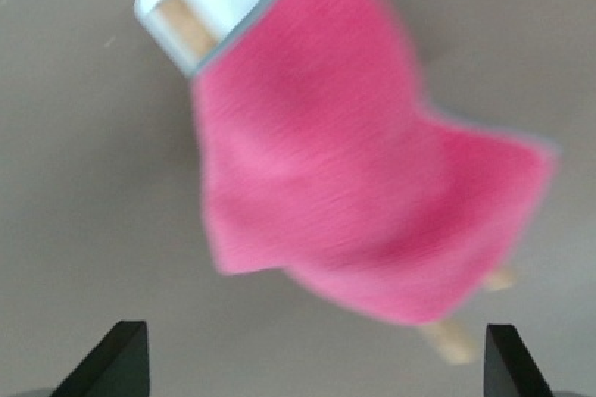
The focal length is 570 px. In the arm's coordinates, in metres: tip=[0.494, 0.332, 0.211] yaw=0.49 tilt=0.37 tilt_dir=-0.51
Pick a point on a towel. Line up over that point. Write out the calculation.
Towel: pixel (343, 186)
Spot straight below the gripper: (286, 176)
Gap right in the picture ~ 0.024 m
Gap up in the picture ~ -0.004 m
Picture right, in the arm's axes = (cos(yaw), sin(yaw)) = (cos(0.49), sin(0.49)) = (0.882, 0.471)
Picture up, in the arm's axes = (-sin(yaw), cos(yaw)) = (-0.471, 0.882)
Move = gap right * picture right + gap up * picture up = 0.024 * (0.882, 0.471) + (-0.004) * (-0.471, 0.882) = (0.023, 0.008) m
Goal = tip + move = (0.494, 0.332) + (0.023, 0.008) = (0.517, 0.340) m
Distance to move = sqrt(0.023**2 + 0.008**2) = 0.024 m
Lined up before the move (within 0.02 m)? 0.024 >= 0.02, so no
